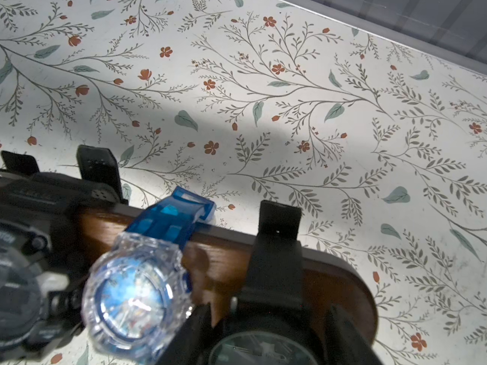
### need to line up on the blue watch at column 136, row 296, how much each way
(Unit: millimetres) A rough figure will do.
left 48 mm / up 13 mm

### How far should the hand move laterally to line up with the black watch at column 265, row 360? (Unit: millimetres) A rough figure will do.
left 2 mm

